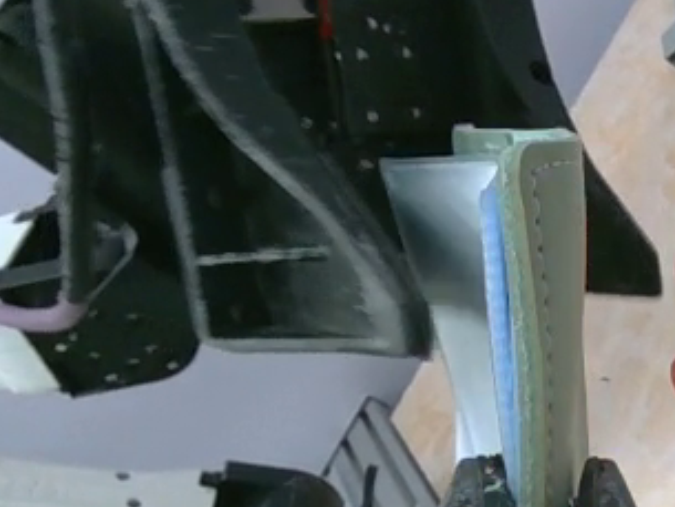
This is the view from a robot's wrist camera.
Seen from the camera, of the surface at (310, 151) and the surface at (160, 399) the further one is the surface at (160, 399).
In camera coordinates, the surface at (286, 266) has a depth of 248 millimeters.
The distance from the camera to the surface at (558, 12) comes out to 797 millimeters.
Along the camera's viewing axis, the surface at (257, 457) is 839 millimeters out.
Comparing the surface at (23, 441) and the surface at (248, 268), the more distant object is the surface at (23, 441).
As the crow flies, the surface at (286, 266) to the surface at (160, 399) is 590 millimeters.
